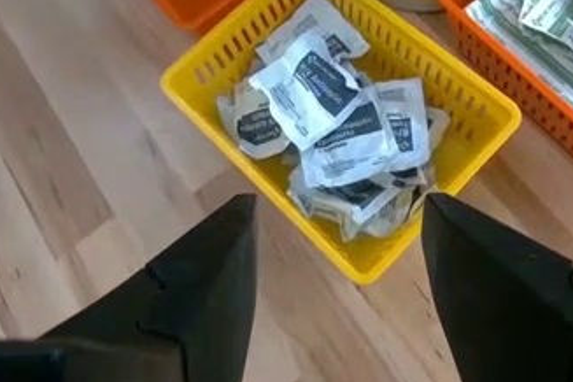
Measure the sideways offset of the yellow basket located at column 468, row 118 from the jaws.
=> 8.2 centimetres to the right
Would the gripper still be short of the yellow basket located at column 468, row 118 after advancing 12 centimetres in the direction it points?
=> yep
